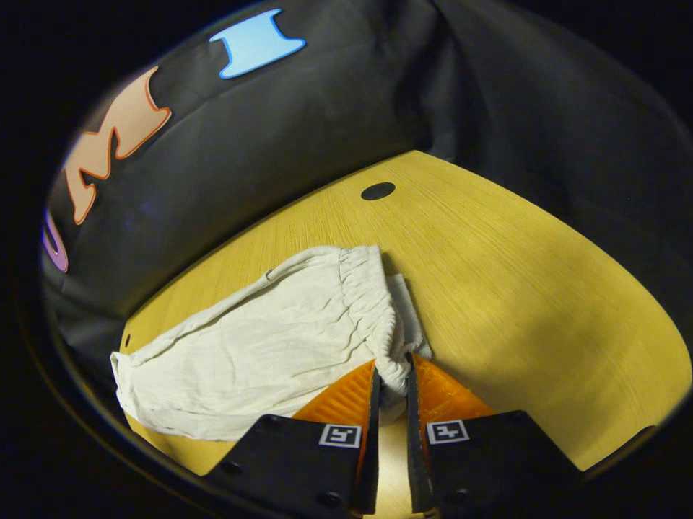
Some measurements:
Tell me how far into the scene the black cloth wall at <331, 122> sits, measured from the camera.
[A] 0.228 meters
[B] 0.367 meters
Answer:
B
What's the camera depth reading for the spot at <531, 233>?
[A] 0.182 meters
[B] 0.455 meters
[C] 0.288 meters
[D] 0.115 meters
Answer:
A
Can you tell how far the gathered elastic waist at <366, 303> is from the camera?
[A] 0.102 meters
[B] 0.174 meters
Answer:
B
Say the depth of the spot at <350, 190>.
[A] 0.401 meters
[B] 0.853 meters
Answer:
A
distance from the spot at <413, 121> to the gathered elastic waist at <366, 303>?
[A] 2.691 meters
[B] 1.492 meters
[C] 0.458 meters
[D] 0.827 meters
Answer:
C
Estimate depth: the spot at <289, 251>.
[A] 1.363 meters
[B] 0.166 meters
[C] 0.676 meters
[D] 0.335 meters
Answer:
D
Which lies at the greater depth: the spot at <413, 121> or the spot at <352, 421>?
[A] the spot at <413, 121>
[B] the spot at <352, 421>
Answer:
A
what is distance of the spot at <382, 137> to the camera
[A] 0.415 meters
[B] 0.628 meters
Answer:
A
